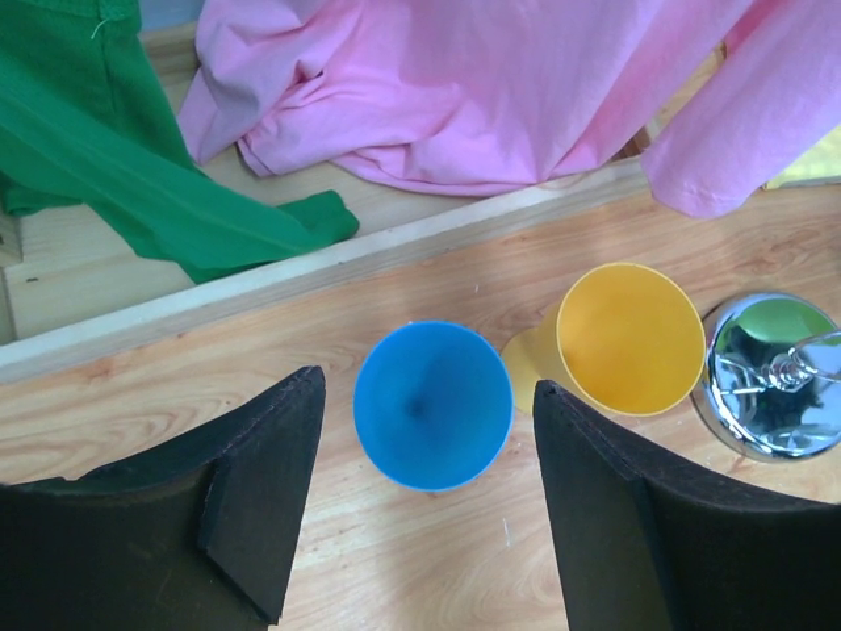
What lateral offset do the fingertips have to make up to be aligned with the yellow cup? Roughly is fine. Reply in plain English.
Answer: For the fingers to line up with the yellow cup, the hand should shift 0.13 meters to the right.
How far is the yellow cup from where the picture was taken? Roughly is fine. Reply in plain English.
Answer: Looking through the camera, the yellow cup is about 0.34 meters away.
